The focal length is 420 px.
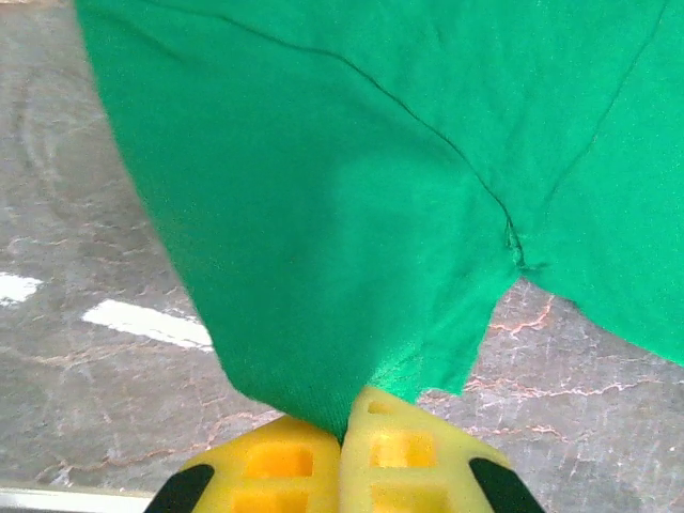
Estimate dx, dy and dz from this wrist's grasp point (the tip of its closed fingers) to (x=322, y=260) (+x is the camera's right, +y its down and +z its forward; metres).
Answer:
(-0.007, -0.034, 0.072)

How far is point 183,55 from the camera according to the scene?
13.6 cm

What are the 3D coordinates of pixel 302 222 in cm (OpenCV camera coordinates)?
(-1.3, -1.3, 16.1)

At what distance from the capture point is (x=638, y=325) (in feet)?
0.794

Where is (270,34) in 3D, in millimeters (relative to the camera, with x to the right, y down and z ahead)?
(-23, -77, 144)

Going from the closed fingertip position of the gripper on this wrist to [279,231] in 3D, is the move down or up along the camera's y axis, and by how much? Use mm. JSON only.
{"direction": "up", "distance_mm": 45}

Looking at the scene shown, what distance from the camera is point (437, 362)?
204mm

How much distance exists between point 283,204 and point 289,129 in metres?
0.027

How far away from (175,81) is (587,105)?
0.595 ft

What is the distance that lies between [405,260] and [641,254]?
147 mm

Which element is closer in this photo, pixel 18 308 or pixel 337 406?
pixel 337 406

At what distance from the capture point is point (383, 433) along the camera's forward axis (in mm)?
72

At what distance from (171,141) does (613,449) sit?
322mm

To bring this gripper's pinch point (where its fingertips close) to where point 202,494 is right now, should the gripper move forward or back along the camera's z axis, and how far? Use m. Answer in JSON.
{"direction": "back", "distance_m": 0.037}

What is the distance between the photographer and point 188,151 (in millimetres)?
144

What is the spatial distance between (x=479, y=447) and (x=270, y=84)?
130mm

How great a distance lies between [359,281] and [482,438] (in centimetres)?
12.9

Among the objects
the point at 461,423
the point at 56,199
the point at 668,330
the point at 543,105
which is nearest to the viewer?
the point at 56,199

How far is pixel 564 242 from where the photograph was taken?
0.685ft

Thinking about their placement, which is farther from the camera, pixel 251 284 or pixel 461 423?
pixel 461 423

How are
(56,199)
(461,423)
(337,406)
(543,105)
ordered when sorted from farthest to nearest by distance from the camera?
(461,423)
(543,105)
(56,199)
(337,406)

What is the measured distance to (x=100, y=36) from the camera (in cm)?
12.9

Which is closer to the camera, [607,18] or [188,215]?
[188,215]

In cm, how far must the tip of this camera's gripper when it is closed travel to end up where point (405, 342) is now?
10.0

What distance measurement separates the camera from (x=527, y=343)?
224mm

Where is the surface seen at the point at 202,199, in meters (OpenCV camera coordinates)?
(-0.048, -0.021, 0.149)

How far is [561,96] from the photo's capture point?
0.623 ft
